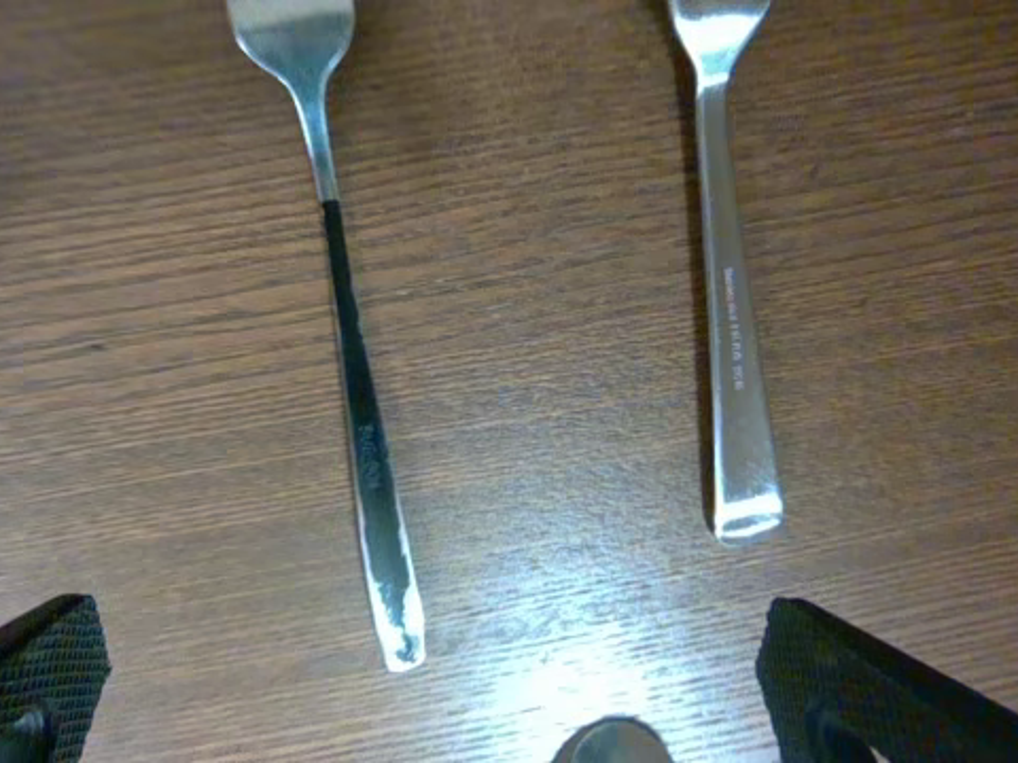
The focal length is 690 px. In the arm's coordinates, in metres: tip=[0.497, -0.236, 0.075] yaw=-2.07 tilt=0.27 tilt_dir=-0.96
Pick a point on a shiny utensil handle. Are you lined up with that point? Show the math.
Shiny utensil handle: at (391, 579)
Going straight down, the gripper lands at: (387, 459)
Offset right in the picture ≈ 0.001 m
Offset up in the picture ≈ -0.034 m
Picture right, in the arm's axes = (cos(yaw), sin(yaw)) = (cos(-2.07), sin(-2.07)) = (-0.479, -0.878)
Picture up, in the arm's axes = (-sin(yaw), cos(yaw)) = (0.878, -0.479)
Move = offset right × picture right + offset up × picture up = 0.001 × (-0.479, -0.878) + (-0.034) × (0.878, -0.479) = (-0.030, 0.015) m
Target = tip + move = (0.497, -0.236) + (-0.030, 0.015) = (0.467, -0.221) m
Distance to move = √((-0.030)² + 0.015²) = 0.034 m
Lined up (within 0.02 m)? 0.034 ≥ 0.02, so no
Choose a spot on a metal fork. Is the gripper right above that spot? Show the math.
Metal fork: at (291, 32)
Going straight down, the gripper lands at: (387, 459)
Offset right in the picture ≈ -0.020 m
Offset up in the picture ≈ 0.095 m
Picture right, in the arm's axes = (cos(yaw), sin(yaw)) = (cos(-2.07), sin(-2.07)) = (-0.479, -0.878)
Picture up, in the arm's axes = (-sin(yaw), cos(yaw)) = (0.878, -0.479)
Move = offset right × picture right + offset up × picture up = -0.020 × (-0.479, -0.878) + 0.095 × (0.878, -0.479) = (0.093, -0.028) m
Target = tip + move = (0.497, -0.236) + (0.093, -0.028) = (0.590, -0.264) m
Distance to move = √(0.093² + (-0.028)²) = 0.097 m
Lined up (within 0.02 m)? 0.097 ≥ 0.02, so no
